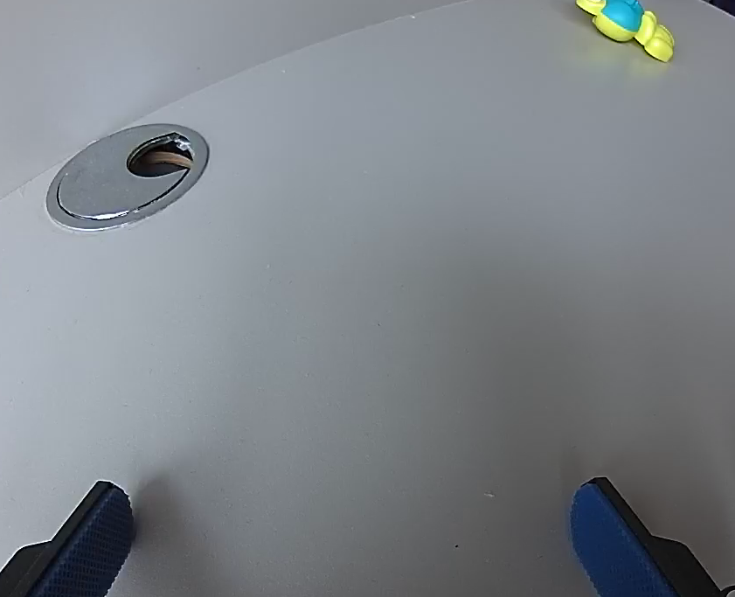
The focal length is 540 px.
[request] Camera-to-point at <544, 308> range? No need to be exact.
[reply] About 6 inches from the camera.
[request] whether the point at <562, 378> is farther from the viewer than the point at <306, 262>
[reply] No
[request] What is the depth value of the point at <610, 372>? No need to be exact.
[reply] Estimated at 5 inches.
